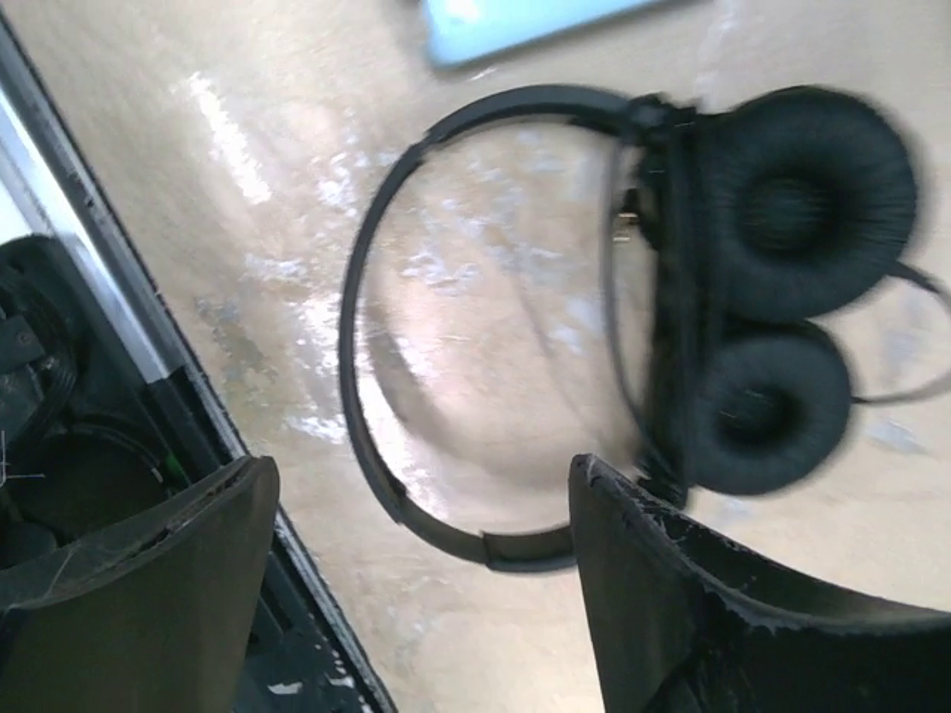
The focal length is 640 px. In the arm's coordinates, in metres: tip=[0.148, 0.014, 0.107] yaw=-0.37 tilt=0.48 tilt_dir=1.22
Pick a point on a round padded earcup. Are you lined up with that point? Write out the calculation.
Round padded earcup: pixel (810, 186)
Going straight down, the gripper lands at: (437, 335)
Gap right in the picture ≈ 0.108 m
Gap up in the picture ≈ 0.060 m
Picture right, in the arm's axes = (cos(yaw), sin(yaw)) = (cos(-0.37), sin(-0.37)) = (0.932, -0.362)
Picture up, in the arm's axes = (-sin(yaw), cos(yaw)) = (0.362, 0.932)
Move = gap right × picture right + gap up × picture up = 0.108 × (0.932, -0.362) + 0.060 × (0.362, 0.932) = (0.122, 0.017) m
Goal = tip + move = (0.148, 0.014) + (0.122, 0.017) = (0.270, 0.031) m
Distance to move = √(0.122² + 0.017²) = 0.123 m
Lined up (within 0.02 m)? 0.123 ≥ 0.02, so no
